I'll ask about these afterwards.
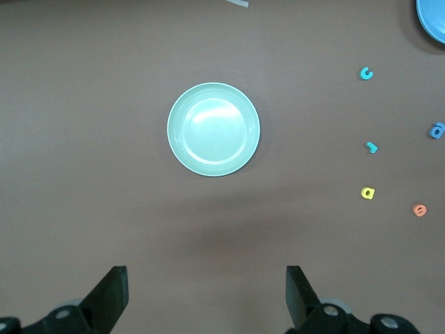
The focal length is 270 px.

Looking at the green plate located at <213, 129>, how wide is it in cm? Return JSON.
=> {"answer_cm": 19.7}
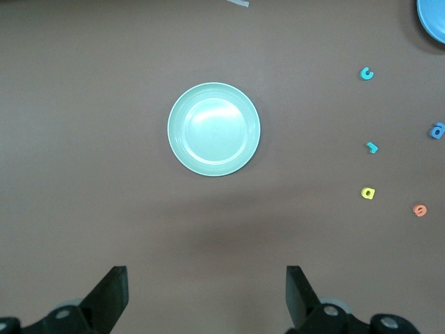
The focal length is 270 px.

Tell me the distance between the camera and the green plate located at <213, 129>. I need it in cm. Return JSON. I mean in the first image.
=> {"answer_cm": 58.5}
